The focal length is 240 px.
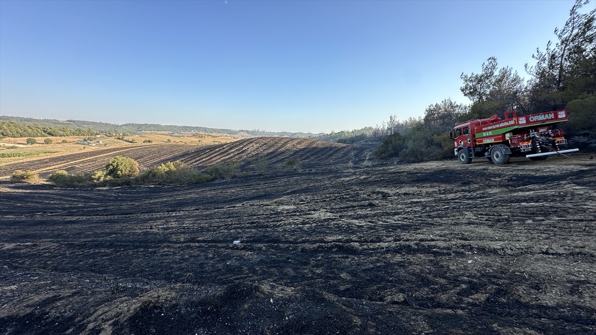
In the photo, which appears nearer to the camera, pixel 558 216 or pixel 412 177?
pixel 558 216

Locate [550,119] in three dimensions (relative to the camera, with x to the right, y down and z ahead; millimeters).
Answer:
(10780, -2056, 10109)

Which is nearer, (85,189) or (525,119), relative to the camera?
(525,119)

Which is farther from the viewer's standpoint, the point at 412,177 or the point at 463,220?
the point at 412,177

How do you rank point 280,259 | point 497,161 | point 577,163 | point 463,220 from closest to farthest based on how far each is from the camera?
point 280,259, point 463,220, point 577,163, point 497,161

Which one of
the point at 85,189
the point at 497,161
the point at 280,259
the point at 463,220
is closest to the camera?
the point at 280,259

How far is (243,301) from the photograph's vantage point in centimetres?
304

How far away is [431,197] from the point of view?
776 cm

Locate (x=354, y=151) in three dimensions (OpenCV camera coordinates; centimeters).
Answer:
(943, -266, 3962)

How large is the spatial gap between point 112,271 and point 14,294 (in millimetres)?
1240

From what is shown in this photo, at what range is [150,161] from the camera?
3788cm

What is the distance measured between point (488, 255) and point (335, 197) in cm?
576

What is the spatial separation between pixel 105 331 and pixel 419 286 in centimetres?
391

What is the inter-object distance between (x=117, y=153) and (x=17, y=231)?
47.7 metres

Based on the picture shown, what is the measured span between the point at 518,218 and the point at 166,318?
7010 millimetres

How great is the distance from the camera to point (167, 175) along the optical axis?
1972 cm

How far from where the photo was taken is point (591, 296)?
107 inches

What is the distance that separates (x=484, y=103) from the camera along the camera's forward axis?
732 inches

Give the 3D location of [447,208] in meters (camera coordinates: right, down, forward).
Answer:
(4.16, 1.13, 6.58)

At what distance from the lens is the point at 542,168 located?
30.3ft

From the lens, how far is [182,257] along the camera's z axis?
500 cm

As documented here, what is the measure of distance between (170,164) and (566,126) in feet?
93.5

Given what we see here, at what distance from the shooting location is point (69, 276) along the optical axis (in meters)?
4.46
